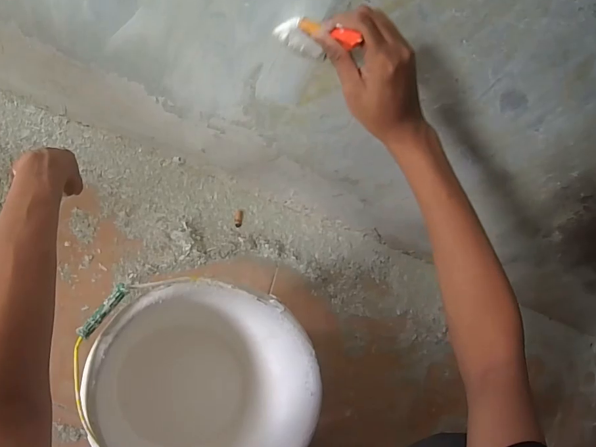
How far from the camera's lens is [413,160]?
0.34 m

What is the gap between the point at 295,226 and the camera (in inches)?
30.98

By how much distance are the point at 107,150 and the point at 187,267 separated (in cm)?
25.6

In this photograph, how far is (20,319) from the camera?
20.4 centimetres

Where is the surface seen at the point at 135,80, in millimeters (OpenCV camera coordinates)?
(-237, -215, 541)

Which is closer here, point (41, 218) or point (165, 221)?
point (41, 218)

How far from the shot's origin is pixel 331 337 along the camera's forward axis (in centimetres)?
75.5

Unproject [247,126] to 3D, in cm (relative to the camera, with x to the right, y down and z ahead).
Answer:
(-7.5, -14.8, 60.0)

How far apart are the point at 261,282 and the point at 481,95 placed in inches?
18.85

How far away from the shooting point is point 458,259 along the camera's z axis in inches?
13.56

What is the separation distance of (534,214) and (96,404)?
2.471ft

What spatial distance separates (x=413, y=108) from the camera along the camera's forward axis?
334 millimetres

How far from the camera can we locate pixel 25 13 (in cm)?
41.8

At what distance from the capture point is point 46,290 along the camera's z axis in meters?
0.25

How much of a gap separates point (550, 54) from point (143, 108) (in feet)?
1.98

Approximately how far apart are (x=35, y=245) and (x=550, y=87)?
1.944ft

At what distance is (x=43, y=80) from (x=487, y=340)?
733 mm

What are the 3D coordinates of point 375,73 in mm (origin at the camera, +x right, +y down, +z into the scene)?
(65, -113, 297)

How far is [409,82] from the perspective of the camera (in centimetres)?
31.5
